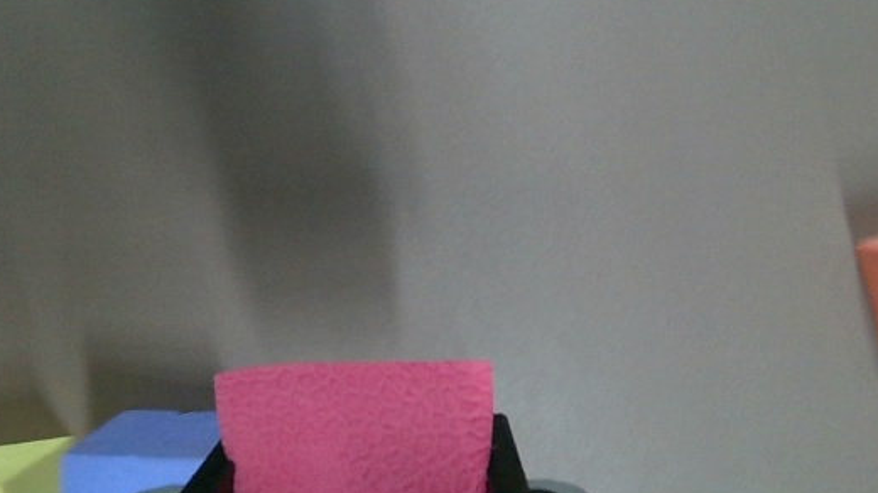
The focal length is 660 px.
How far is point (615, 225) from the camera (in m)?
0.32
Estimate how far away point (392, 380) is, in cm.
13.4
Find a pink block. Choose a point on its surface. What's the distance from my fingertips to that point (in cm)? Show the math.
Where the fingertips would meet: at (369, 444), depth ≈ 16.4 cm
Pink block: at (362, 456), depth ≈ 13.1 cm
Ahead = object depth − fingertip depth = 13.1 − 16.4 = -3.3 cm
Right of the fingertips ≈ 0.1 cm
Down from the fingertips ≈ -1.0 cm
Straight-line distance = √(ahead² + right² + down²) = √((-3.3)² + 0.1² + (-1.0)²) = 3.4 cm
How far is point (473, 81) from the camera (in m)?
0.32
